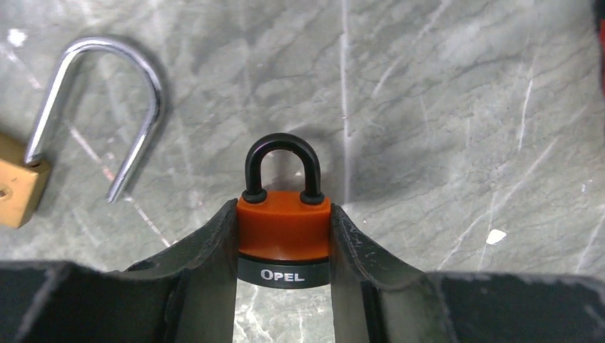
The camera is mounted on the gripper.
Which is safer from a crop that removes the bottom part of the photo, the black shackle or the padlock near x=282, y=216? The black shackle.
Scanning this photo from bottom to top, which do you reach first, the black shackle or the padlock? The padlock.
